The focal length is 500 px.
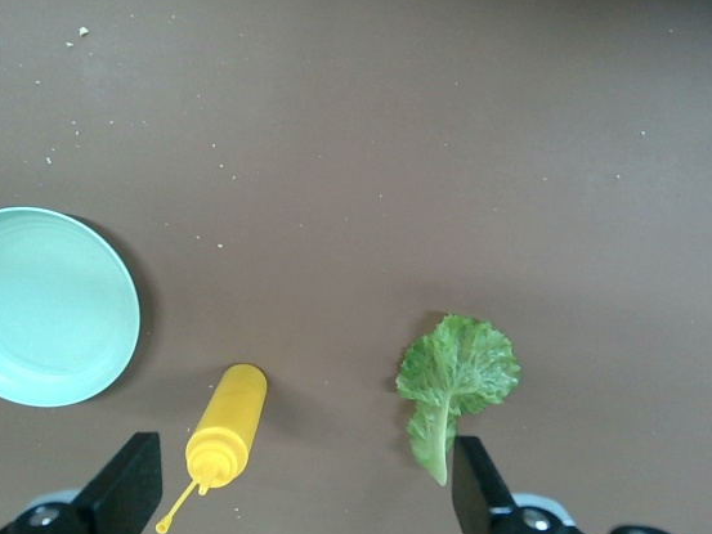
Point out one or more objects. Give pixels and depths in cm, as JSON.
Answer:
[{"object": "leaf", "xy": [457, 373], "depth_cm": 50.3}]

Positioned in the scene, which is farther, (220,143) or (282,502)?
(282,502)

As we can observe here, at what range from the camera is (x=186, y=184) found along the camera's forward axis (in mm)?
474

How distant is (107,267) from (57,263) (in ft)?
0.165

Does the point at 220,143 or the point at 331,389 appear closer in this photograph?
the point at 220,143

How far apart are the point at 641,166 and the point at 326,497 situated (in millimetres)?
475

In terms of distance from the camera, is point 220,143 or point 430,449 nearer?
point 220,143

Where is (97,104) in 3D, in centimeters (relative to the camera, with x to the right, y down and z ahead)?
(-24.1, -15.1, 45.6)

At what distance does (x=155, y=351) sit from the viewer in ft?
1.658

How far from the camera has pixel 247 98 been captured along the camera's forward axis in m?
0.461

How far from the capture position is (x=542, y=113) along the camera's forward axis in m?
0.477

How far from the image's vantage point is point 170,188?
474mm

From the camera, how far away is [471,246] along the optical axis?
0.499 metres

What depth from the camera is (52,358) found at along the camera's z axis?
19.56 inches

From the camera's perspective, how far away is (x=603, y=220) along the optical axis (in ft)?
1.640

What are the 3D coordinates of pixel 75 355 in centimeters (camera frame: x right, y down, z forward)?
(-28.6, 9.0, 49.7)

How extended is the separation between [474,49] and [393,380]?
0.334 m

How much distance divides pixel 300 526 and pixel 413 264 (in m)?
0.321
